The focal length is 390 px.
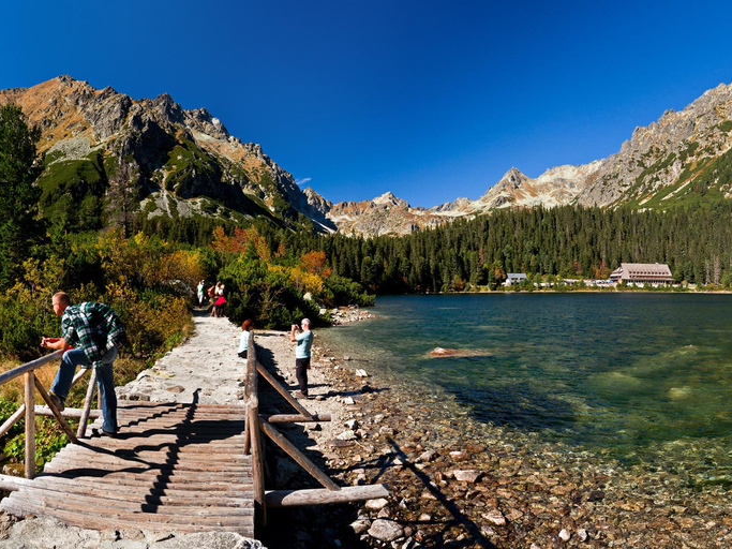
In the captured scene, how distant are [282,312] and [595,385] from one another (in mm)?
24859

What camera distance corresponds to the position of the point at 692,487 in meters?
9.34

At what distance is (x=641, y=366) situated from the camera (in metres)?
23.4

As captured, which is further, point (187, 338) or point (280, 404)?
point (187, 338)

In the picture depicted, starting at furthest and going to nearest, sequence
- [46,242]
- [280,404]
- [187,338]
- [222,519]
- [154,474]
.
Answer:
[46,242]
[187,338]
[280,404]
[154,474]
[222,519]

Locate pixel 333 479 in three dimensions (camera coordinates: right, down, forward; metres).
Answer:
(-0.78, 4.93, 9.27)

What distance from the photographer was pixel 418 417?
13887mm

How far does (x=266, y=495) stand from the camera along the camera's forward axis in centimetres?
650

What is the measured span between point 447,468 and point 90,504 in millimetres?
7697

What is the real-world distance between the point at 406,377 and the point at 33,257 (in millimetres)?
22976

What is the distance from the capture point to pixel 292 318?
35693mm

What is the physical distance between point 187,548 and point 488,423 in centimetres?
1101

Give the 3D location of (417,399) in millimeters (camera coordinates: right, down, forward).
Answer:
(2112, 5202, 16153)

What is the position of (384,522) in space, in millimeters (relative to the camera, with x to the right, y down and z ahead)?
(342, 4815, 7515)

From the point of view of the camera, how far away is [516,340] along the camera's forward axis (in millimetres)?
33802

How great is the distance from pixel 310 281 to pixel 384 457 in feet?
175

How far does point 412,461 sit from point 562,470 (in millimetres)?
3822

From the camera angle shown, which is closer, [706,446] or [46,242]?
[706,446]

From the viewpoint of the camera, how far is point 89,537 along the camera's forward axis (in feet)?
16.5

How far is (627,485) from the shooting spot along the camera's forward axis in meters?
9.37

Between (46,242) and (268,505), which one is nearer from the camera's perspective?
(268,505)

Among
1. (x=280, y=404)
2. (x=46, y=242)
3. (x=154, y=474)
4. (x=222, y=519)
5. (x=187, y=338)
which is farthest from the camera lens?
(x=46, y=242)

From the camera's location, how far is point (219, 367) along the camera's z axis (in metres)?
14.7
